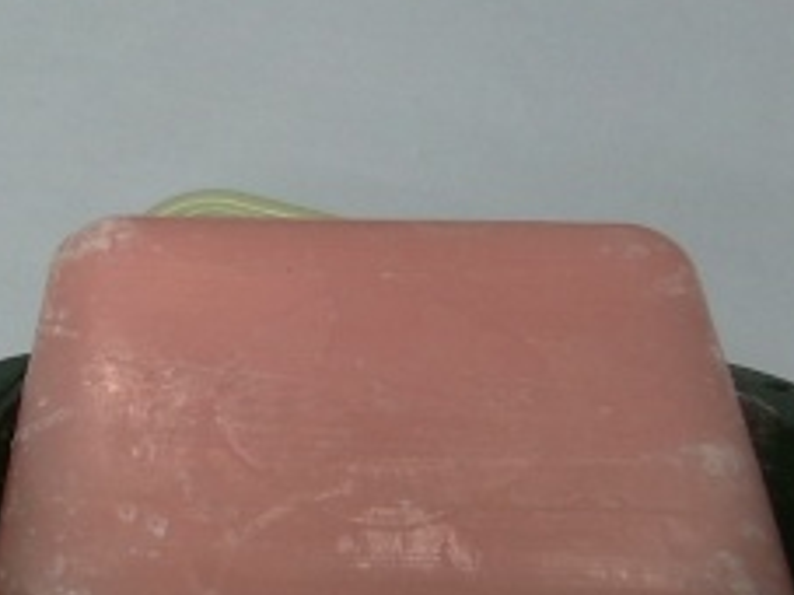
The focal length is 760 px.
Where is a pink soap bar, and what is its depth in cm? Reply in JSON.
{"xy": [386, 488], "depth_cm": 7.1}
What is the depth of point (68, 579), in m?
0.067
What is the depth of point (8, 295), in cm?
19.4
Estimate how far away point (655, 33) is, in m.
0.214
